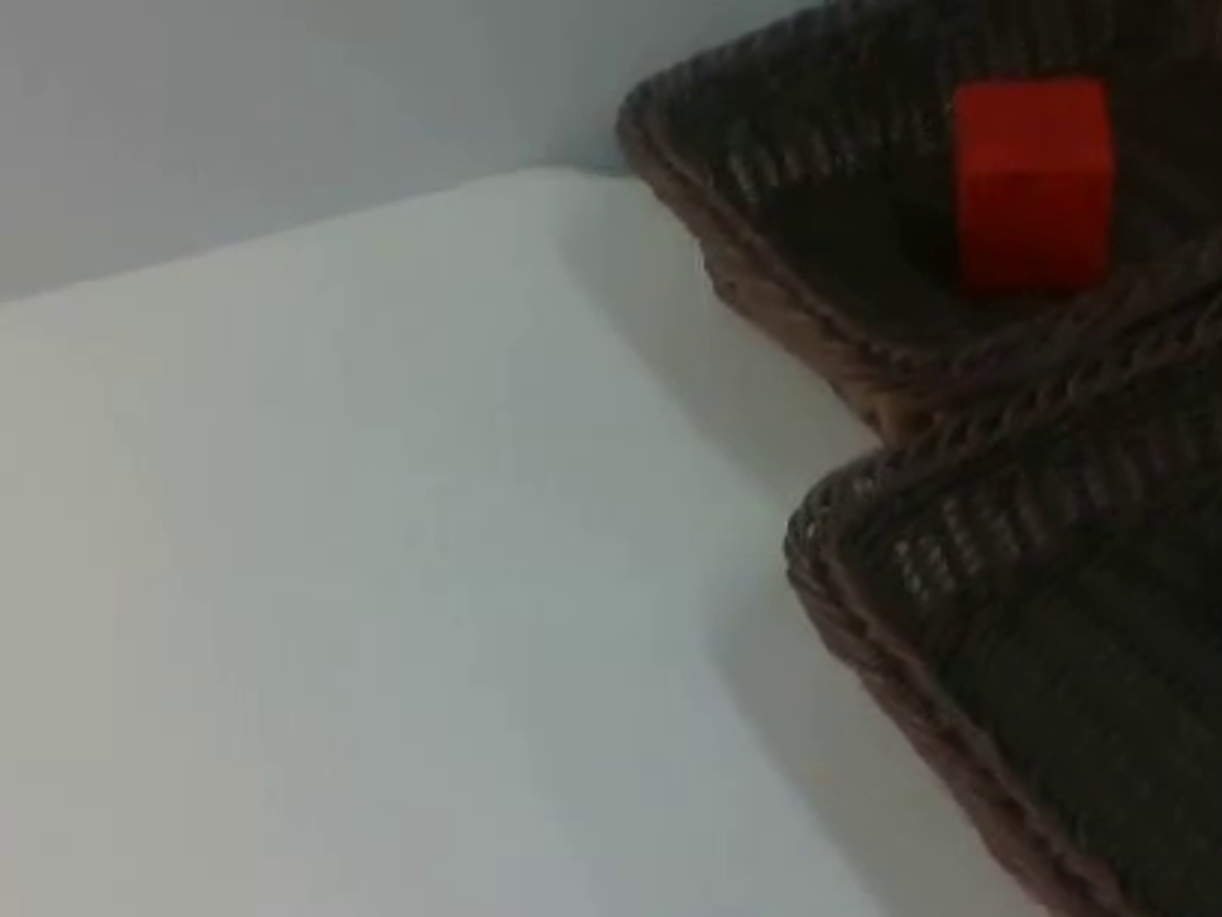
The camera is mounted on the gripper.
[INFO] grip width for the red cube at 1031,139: 50 mm
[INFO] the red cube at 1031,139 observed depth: 606 mm
